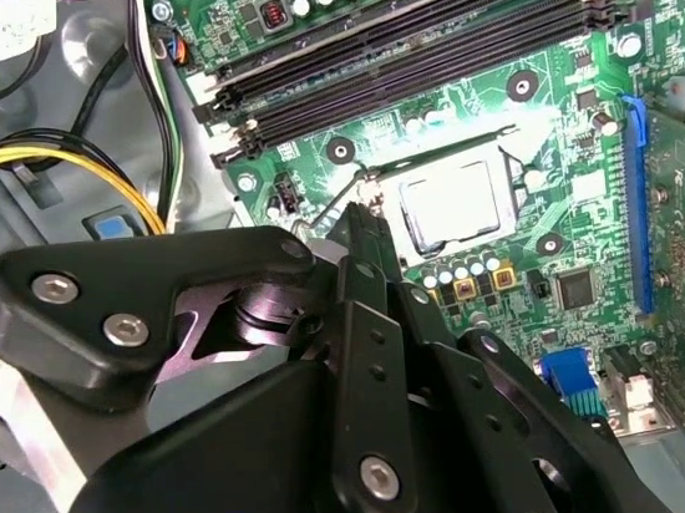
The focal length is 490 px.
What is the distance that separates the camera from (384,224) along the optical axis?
0.538ft

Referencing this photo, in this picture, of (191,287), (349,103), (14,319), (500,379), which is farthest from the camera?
(349,103)

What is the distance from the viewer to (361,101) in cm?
19.6

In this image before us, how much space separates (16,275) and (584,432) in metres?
0.108

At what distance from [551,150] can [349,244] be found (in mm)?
117

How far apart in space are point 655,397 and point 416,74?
0.197 metres

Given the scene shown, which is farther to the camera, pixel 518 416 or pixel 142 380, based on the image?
pixel 518 416

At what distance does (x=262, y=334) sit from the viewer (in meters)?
0.111

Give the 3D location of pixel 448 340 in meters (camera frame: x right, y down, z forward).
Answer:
(0.025, 0.020, 0.116)

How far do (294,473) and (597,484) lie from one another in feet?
0.189

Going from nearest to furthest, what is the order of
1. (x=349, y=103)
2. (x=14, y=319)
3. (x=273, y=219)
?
(x=14, y=319)
(x=349, y=103)
(x=273, y=219)

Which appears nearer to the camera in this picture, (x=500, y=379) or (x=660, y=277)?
(x=500, y=379)

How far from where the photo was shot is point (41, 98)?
0.211 metres

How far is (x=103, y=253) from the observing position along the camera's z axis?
8.2 centimetres

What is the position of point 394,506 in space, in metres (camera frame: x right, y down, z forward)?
(0.006, 0.031, 0.060)

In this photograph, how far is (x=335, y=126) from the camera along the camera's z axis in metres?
0.205

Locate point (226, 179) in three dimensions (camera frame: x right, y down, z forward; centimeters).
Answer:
(-5.4, -3.6, 22.8)

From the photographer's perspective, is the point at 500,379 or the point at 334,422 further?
the point at 500,379

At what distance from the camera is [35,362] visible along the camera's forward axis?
0.219 ft

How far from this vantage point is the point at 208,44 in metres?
0.189

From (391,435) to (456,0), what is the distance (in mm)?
160

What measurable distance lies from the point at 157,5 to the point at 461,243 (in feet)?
0.513

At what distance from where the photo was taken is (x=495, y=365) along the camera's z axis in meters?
0.114
